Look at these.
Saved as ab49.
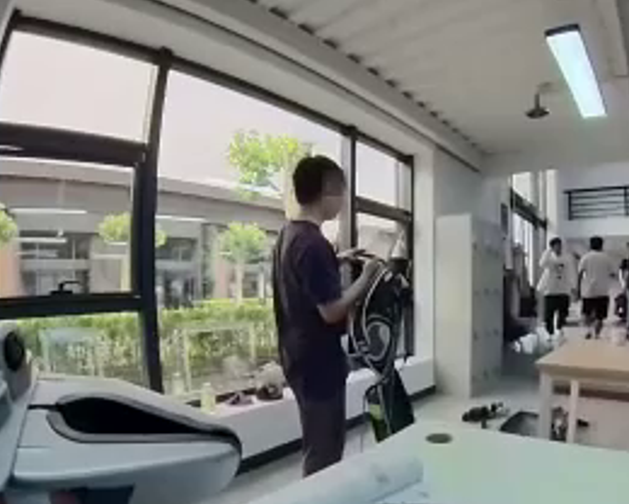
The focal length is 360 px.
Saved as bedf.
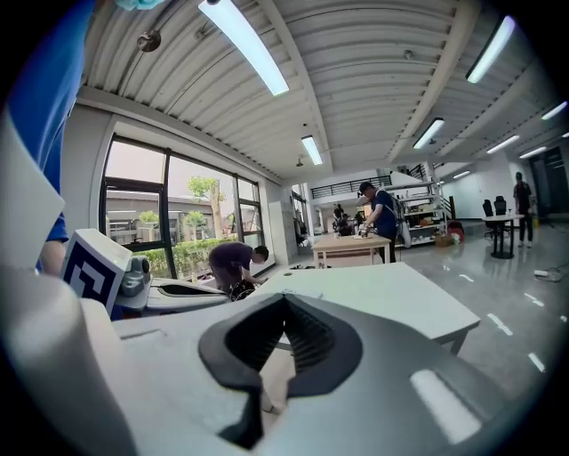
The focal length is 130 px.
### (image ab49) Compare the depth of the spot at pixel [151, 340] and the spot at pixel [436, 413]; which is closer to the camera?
the spot at pixel [151, 340]

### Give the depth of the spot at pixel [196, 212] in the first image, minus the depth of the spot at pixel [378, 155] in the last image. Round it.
-83 cm

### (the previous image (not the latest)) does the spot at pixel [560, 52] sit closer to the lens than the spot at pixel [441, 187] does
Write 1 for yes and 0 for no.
1

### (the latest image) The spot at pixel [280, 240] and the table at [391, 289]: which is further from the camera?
the spot at pixel [280, 240]

